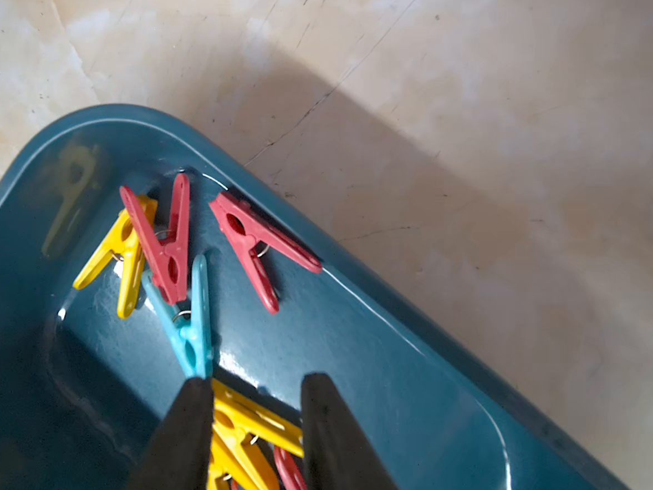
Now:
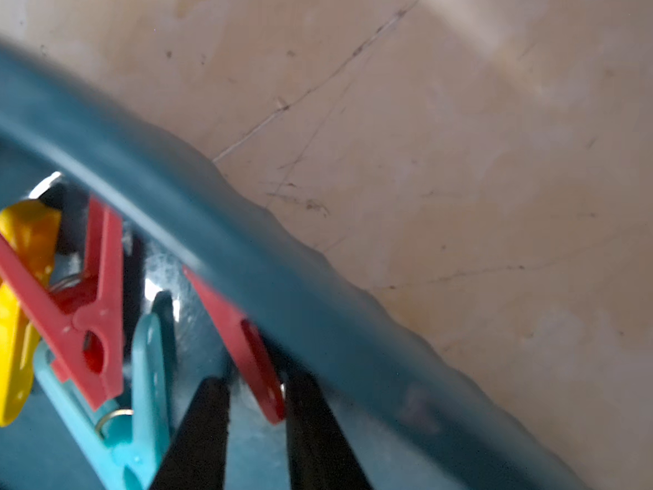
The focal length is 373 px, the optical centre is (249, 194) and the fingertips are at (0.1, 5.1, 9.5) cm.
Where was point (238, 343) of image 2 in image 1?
[251, 268]
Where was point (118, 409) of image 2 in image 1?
[183, 310]
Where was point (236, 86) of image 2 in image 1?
[246, 134]
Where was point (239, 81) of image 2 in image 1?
[248, 132]
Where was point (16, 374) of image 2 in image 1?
[131, 289]
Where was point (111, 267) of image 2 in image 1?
[183, 225]
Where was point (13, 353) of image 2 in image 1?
[131, 276]
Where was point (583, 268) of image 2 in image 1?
[446, 227]
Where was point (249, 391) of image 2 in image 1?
[256, 295]
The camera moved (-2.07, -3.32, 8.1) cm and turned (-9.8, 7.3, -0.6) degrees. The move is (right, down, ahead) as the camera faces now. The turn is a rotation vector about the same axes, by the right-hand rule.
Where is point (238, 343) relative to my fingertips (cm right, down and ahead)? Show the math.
Same point in image 1: (251, 268)
Lens distortion: small
Corrected for the turn = (251, 268) rotated by (9.8, -7.3, 0.6) degrees = (203, 203)
Shift in y = 203 - 343 = -140 px
Pixels from centre = 203 - 194 = 9 px
Depth = (focal length * move down - pixels from centre * move ahead) / shift = (373 * (-3.32) - 9 * 8.1) / (-140) = (-1238.36 - 72.9) / (-140) = -1311.26 / (-140) = 9.4 cm
Right of the camera: about -0.3 cm
Down from the camera: about 3.5 cm
Offset = (right, down, depth) - fingertips = (-0.3, 3.5, 9.4) - (0.1, 5.1, 9.5) = (-0.4, -1.6, -0.1) cm
Between the fingers? maybe
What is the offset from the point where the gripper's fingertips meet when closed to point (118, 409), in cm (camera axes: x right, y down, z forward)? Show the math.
Same point in image 1: (183, 310)
Lens distortion: small
Corrected for the turn = (183, 310) rotated by (9.8, -7.3, 0.6) degrees = (135, 244)
Shift in y = 244 - 409 = -165 px
Pixels from centre = 244 - 194 = 50 px
Depth = (focal length * move down - pixels from centre * move ahead) / shift = (373 * (-3.32) - 50 * 8.1) / (-165) = (-1238.36 - 405) / (-165) = -1643.36 / (-165) = 10.0 cm
Right of the camera: about -3.5 cm
Down from the camera: about 5.4 cm
Offset = (right, down, depth) - fingertips = (-3.5, 5.4, 10.0) - (0.1, 5.1, 9.5) = (-3.6, 0.3, 0.5) cm
Between the fingers? maybe
